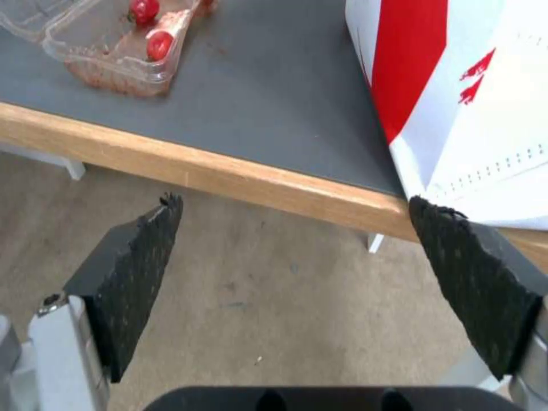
**What's the as-the-crow-flies distance from point (441, 80) to point (270, 246) in cm?**
95.1 cm

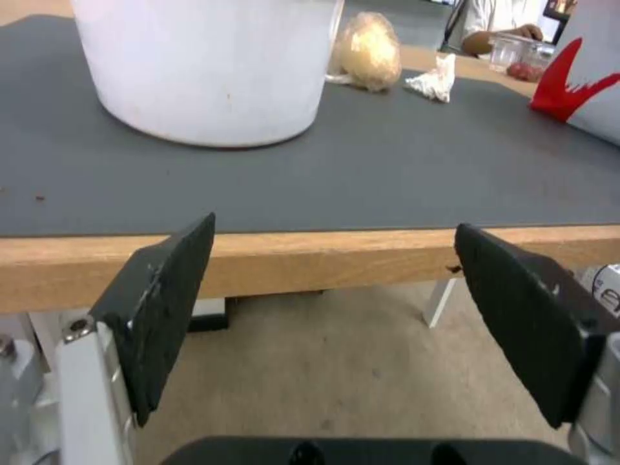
**What's the as-the-crow-flies distance from point (587, 443) to point (398, 151) in cm?**
22.4 cm

